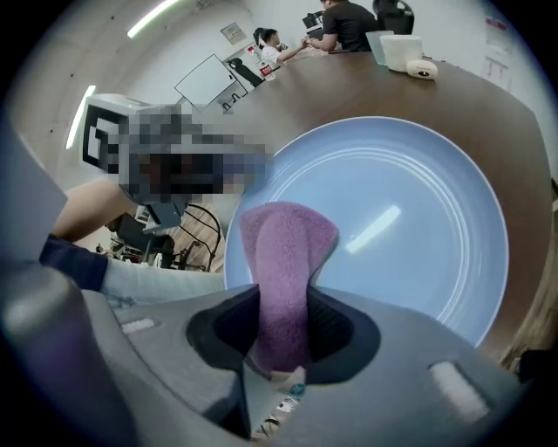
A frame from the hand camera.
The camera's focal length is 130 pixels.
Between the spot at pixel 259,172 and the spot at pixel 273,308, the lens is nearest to the spot at pixel 273,308.
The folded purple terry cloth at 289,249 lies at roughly 3.8 inches from the camera.
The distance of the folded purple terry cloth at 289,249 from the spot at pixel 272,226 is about 0.9 inches.
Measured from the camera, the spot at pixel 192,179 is 4.9 inches away.
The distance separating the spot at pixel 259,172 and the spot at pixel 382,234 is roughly 5.7 inches.
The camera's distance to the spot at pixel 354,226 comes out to 4.3 inches.
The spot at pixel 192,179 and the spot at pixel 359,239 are 6.9 inches apart.
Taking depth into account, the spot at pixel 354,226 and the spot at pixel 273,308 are 3.7 inches apart.
